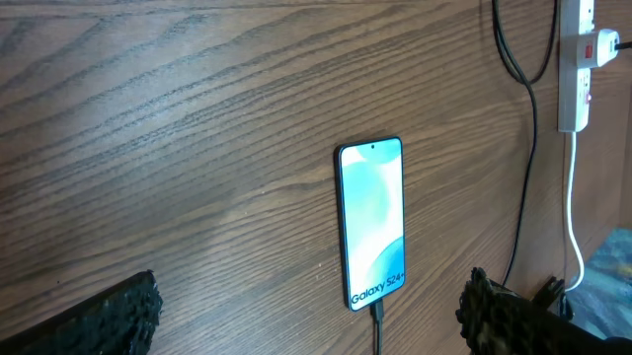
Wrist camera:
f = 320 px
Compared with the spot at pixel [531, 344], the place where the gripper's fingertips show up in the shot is higher.
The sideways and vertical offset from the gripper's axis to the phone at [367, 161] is 45 millimetres to the right and 39 millimetres down.
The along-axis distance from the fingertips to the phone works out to 189 millimetres.
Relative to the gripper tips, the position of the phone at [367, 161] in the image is higher.
